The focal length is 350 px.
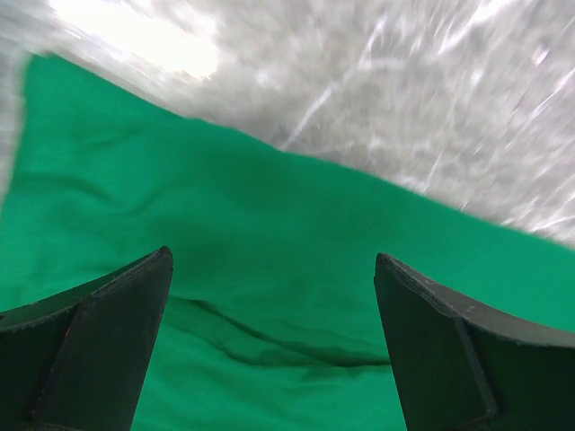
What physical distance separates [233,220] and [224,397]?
125 millimetres

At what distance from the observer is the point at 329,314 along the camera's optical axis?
235mm

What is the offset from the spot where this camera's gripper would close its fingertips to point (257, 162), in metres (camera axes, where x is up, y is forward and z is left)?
(0.048, 0.045, 0.010)

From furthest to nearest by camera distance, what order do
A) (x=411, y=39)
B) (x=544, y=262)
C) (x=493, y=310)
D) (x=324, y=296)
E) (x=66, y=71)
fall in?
(x=544, y=262) → (x=324, y=296) → (x=411, y=39) → (x=66, y=71) → (x=493, y=310)

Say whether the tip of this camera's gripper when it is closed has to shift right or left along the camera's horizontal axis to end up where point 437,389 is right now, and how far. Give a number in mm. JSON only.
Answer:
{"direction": "right", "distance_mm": 44}

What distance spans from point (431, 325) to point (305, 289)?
138 millimetres

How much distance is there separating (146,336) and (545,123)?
269 millimetres

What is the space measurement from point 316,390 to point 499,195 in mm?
187

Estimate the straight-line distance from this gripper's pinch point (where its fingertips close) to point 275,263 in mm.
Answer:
65

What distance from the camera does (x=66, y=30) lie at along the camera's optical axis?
0.522ft

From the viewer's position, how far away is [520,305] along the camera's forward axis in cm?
27.6

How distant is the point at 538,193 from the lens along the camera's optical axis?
0.814ft

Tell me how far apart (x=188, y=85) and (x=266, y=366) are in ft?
0.59

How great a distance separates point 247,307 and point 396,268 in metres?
0.12

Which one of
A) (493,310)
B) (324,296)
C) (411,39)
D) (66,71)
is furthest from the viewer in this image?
(324,296)

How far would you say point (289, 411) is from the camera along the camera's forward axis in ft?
0.82

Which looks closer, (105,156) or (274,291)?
(105,156)

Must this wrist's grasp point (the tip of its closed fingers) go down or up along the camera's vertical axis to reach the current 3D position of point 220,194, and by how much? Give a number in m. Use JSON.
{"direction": "up", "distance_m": 0.031}

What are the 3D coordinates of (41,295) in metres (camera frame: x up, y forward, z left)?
(-0.043, 0.189, 0.133)

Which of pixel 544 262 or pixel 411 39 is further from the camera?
pixel 544 262

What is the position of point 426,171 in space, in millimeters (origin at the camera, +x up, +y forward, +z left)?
(29, 223, -89)

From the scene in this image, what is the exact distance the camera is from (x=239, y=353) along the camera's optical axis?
22.8cm

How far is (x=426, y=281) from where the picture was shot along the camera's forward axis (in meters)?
0.11

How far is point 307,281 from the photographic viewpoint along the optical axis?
0.732 feet

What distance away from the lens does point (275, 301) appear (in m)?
0.22

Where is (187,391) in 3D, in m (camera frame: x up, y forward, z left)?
(-0.114, 0.229, 0.065)

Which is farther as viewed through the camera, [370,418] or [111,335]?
[370,418]
